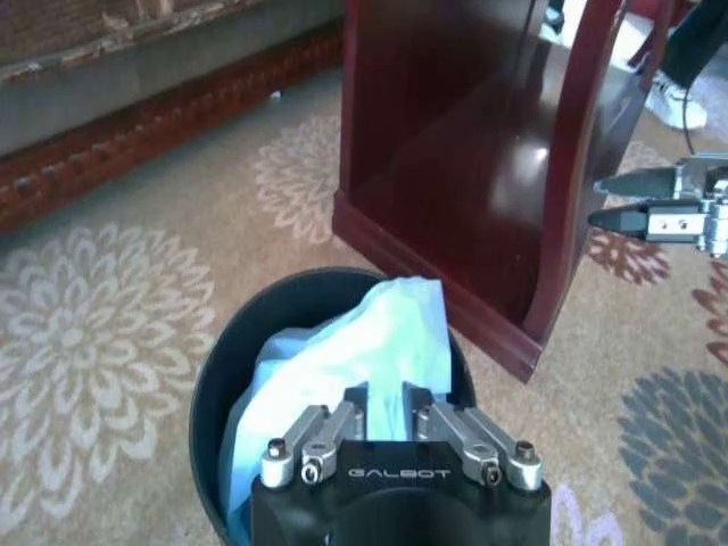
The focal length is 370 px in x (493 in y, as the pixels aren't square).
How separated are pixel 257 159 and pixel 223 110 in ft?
0.375

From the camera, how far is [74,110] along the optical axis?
0.625m

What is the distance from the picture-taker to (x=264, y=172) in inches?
35.27

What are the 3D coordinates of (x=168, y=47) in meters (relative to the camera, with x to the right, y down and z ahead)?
(-0.389, -0.334, 0.711)

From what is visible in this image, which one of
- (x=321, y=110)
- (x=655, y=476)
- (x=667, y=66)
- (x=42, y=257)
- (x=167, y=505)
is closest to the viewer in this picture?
(x=167, y=505)

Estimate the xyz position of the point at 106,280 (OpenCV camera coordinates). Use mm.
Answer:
(-480, 4, 669)

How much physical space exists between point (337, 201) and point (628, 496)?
23.91 inches

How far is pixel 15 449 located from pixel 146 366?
6.47 inches

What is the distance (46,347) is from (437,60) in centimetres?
84.1

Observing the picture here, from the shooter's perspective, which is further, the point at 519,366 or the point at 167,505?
the point at 519,366

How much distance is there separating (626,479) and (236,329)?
574 mm

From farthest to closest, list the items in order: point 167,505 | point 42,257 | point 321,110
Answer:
point 321,110, point 42,257, point 167,505

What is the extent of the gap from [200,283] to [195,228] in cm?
12.8

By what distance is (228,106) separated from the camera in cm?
85.4

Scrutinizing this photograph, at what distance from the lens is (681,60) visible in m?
1.203

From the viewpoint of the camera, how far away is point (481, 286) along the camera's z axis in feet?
2.110

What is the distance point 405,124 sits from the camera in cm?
82.8

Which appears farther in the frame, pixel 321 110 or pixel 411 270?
pixel 321 110

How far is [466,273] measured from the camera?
2.160ft

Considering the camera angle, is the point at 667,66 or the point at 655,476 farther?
the point at 667,66

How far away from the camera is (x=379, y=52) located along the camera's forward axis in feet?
2.122

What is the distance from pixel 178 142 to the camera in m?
0.783

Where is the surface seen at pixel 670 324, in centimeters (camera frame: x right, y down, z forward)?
(60.2, 7.1, 74.0)
